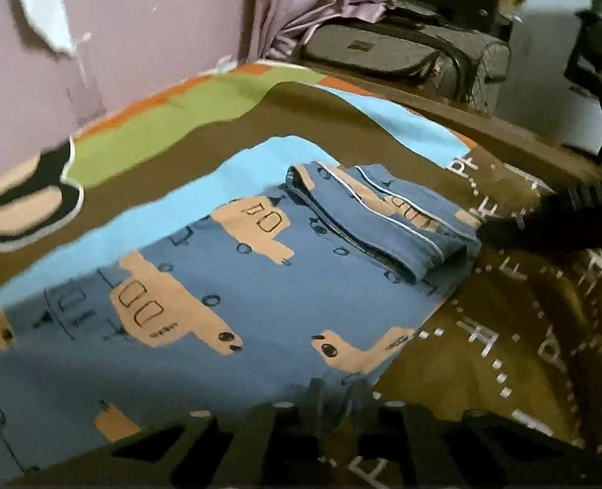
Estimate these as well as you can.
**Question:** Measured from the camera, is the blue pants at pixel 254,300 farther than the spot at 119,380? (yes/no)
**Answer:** Yes

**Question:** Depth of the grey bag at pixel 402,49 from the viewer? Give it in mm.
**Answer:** 528 millimeters

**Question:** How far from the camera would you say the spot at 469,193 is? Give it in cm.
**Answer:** 32.4 centimeters

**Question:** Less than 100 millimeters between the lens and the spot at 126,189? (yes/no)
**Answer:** No

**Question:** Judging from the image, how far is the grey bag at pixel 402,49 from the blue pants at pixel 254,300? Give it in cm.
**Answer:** 49.8 centimeters

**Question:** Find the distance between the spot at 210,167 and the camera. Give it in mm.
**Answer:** 324 millimeters

